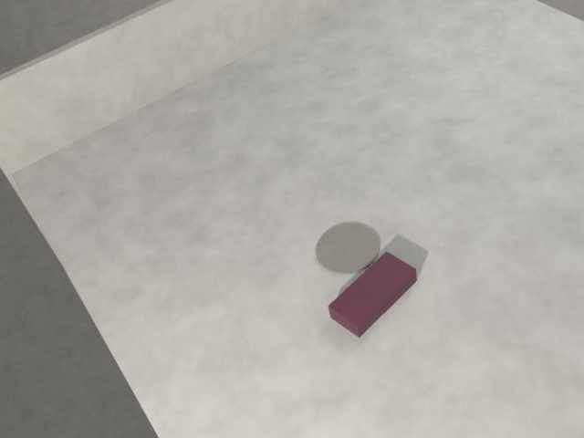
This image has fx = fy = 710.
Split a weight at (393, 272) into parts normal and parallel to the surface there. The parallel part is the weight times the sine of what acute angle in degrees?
0

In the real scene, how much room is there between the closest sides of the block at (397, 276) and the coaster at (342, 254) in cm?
1.9

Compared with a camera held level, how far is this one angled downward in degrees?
45

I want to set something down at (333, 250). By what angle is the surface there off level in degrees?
0

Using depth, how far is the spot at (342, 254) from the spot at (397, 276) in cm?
11.3

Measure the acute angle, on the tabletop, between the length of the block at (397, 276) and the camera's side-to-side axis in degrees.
45

